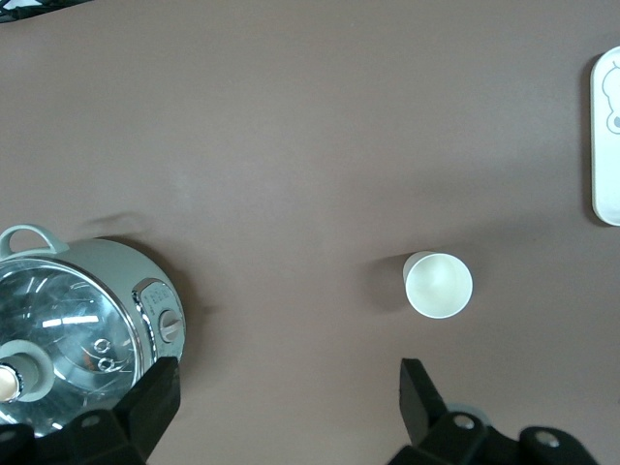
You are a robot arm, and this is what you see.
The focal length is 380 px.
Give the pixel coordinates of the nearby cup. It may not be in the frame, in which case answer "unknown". x=438, y=285
